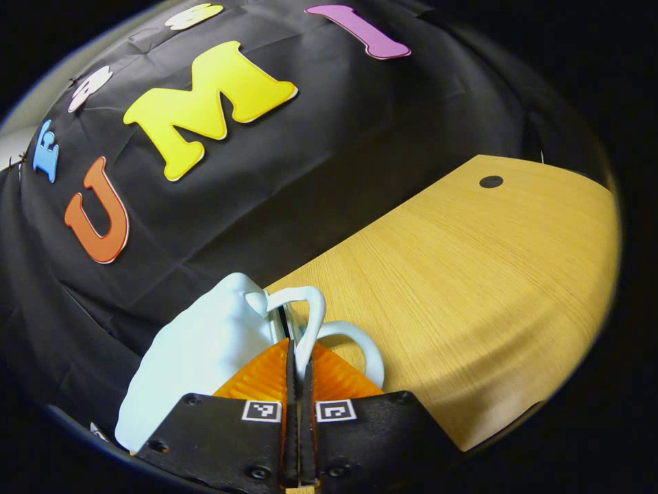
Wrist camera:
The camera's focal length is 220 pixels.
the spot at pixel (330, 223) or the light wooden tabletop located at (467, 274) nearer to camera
the light wooden tabletop located at (467, 274)
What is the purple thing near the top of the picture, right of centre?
It is a cut-out letter I.
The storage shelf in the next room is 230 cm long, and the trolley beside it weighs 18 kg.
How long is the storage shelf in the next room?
230 cm
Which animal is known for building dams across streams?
Beavers are known for building dams across streams.
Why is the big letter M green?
The big letter M isn't green; it is yellow.
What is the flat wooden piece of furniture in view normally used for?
It is normally used as a surface to put things on or work at.
